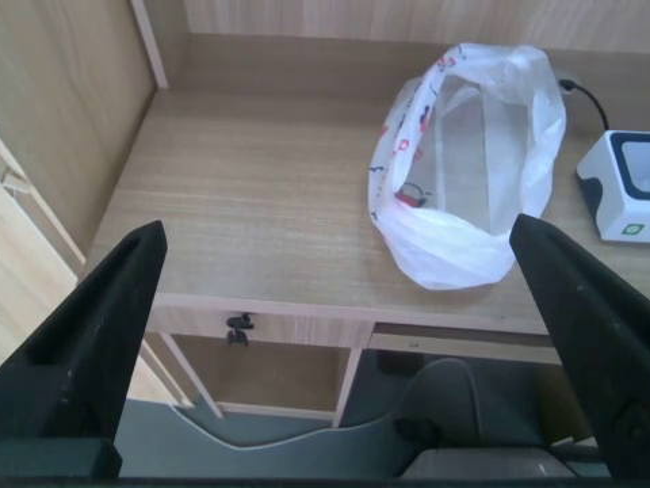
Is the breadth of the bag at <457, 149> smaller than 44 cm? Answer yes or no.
yes

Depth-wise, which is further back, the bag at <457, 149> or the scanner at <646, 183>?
the bag

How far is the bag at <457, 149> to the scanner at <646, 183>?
203 mm

